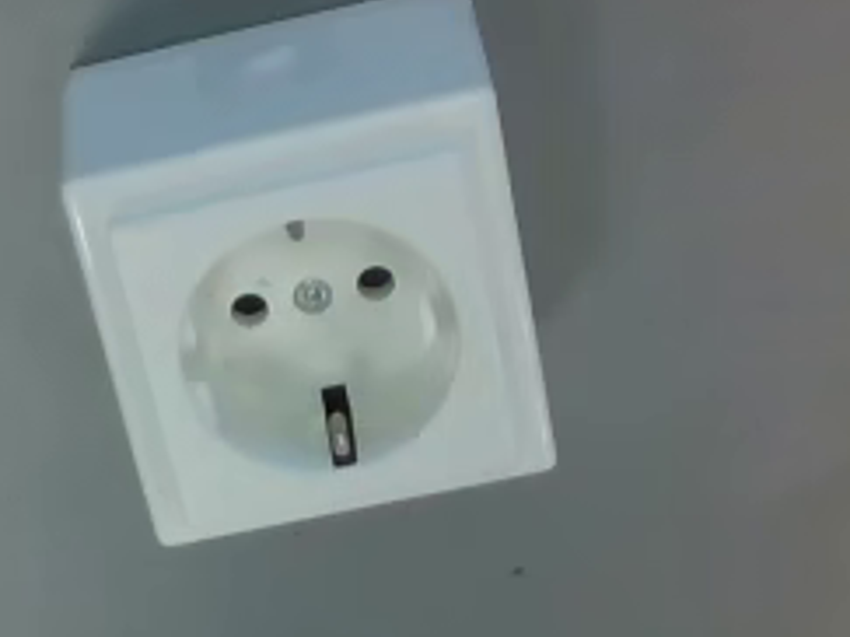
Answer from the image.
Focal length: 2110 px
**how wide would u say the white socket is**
6.0 cm.

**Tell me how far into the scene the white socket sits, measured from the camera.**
28.7 cm.

